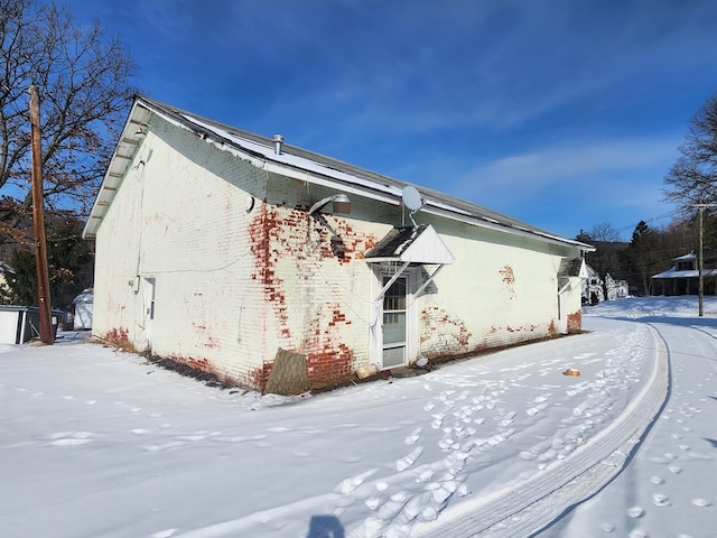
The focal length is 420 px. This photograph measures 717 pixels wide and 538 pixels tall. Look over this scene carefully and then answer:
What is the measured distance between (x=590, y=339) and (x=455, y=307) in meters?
7.02

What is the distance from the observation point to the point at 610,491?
3275 millimetres

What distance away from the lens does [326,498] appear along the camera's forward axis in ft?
10.2

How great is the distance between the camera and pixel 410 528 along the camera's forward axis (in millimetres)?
2754

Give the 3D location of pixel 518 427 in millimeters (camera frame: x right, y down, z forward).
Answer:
(1848, 1835, 4855)

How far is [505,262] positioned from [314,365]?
7.31 metres

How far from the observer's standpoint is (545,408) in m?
5.66

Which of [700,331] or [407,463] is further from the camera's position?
[700,331]

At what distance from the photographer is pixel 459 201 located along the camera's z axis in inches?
632

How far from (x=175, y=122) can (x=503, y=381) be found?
25.3ft

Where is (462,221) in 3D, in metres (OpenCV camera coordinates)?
(2.46, -1.13, 9.95)

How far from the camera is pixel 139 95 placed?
9492 millimetres

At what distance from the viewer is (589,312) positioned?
37.6m

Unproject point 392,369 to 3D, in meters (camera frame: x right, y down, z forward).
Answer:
(0.67, 1.96, 8.22)

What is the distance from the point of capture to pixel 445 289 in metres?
9.67

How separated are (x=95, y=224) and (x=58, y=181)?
7.76 m

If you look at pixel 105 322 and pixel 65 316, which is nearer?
pixel 105 322

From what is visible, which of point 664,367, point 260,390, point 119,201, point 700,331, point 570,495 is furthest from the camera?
point 700,331

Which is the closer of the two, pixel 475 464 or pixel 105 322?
pixel 475 464

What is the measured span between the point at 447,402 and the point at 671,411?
9.35ft

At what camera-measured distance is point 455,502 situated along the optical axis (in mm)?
3070

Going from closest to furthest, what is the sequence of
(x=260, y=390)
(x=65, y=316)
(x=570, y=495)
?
(x=570, y=495)
(x=260, y=390)
(x=65, y=316)

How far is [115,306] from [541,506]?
39.8ft
